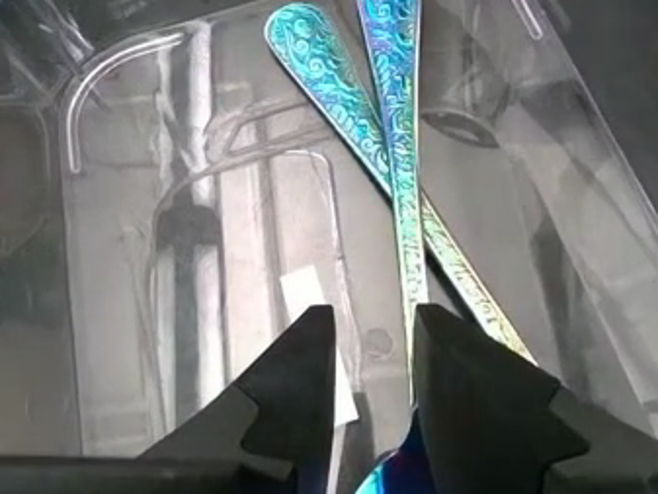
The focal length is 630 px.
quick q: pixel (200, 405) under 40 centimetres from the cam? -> yes
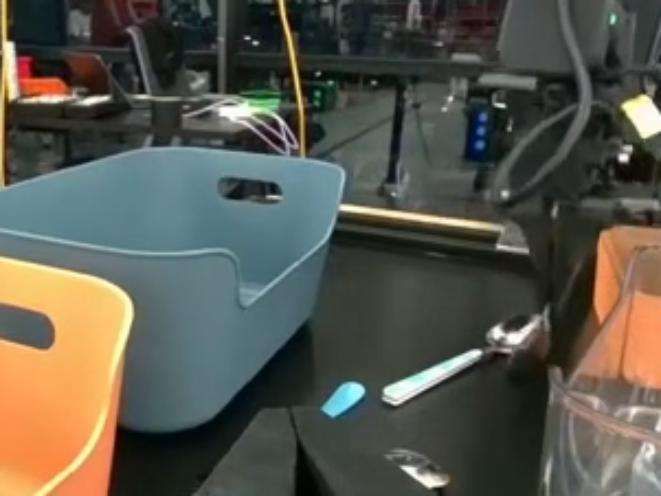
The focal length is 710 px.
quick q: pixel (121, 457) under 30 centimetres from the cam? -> no
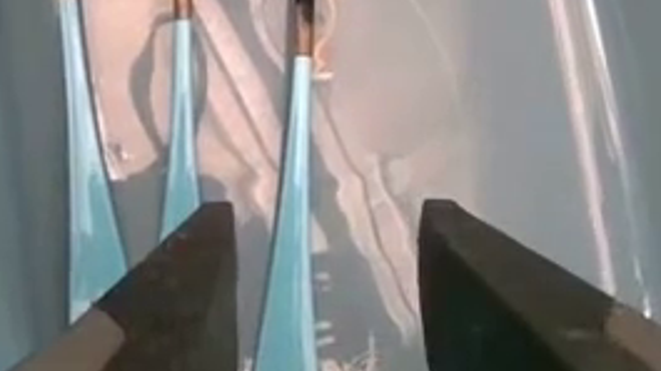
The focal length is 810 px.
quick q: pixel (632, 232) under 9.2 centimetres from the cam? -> no
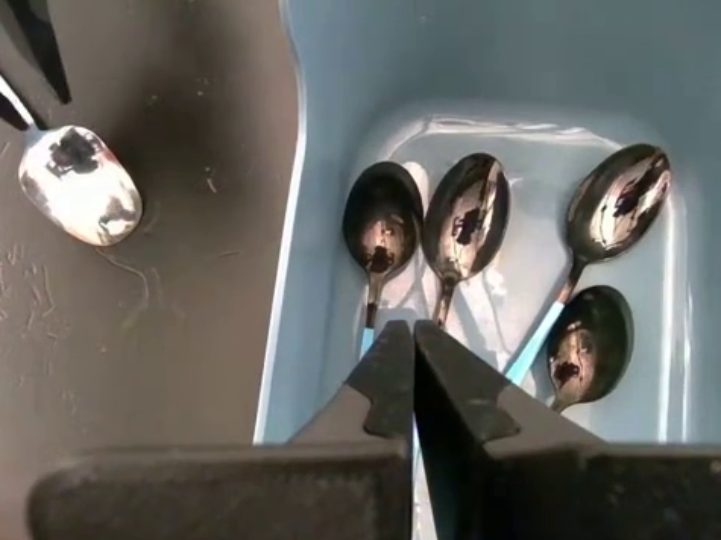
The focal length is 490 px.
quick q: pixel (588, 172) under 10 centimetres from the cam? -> no
